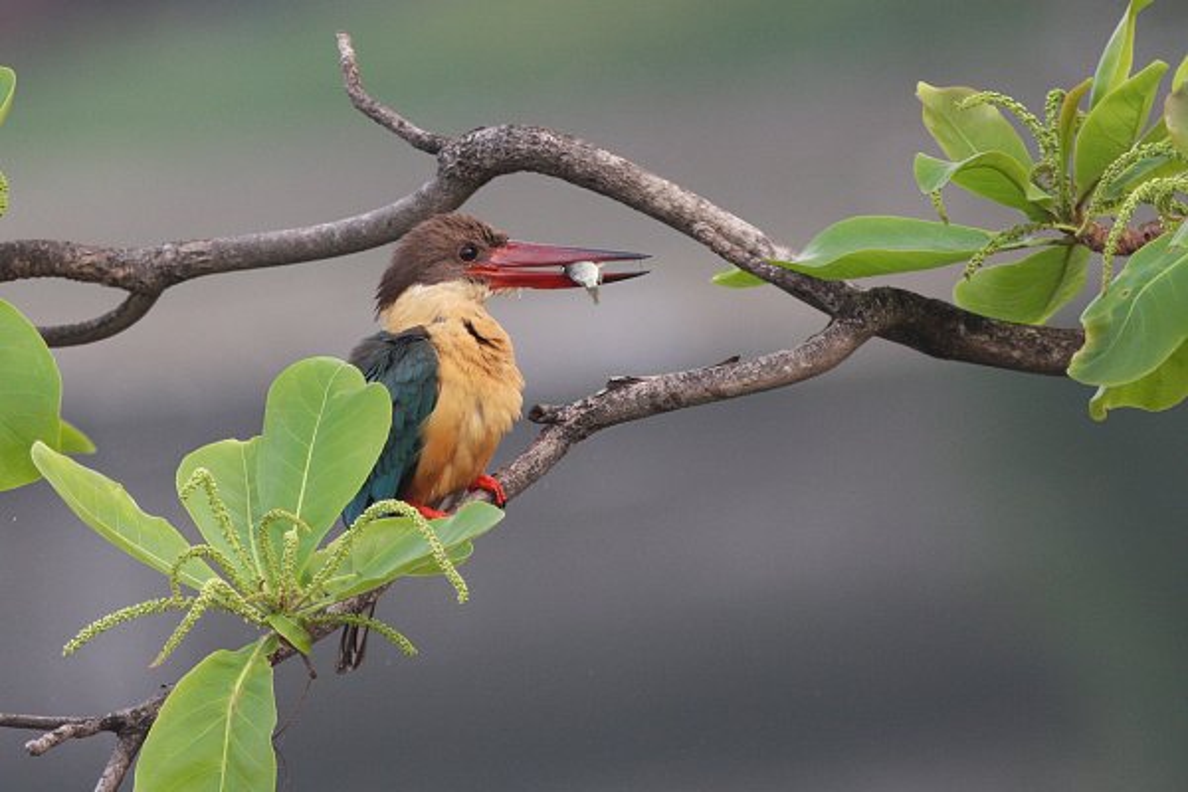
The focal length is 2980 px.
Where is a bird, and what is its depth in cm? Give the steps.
Location: (450, 361)
Edge pixels: (339, 670), (497, 230)
Size in pixels = √((497 - 339)² + (670 - 230)²) = 468 px
Physical size ≈ 30.7 cm
Distance from the camera = focal length · physical size / size in pixels = 2980 · 30.7 / 468 = 195.5 cm
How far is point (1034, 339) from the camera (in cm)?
156.2
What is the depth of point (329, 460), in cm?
140.2
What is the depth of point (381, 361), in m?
1.932
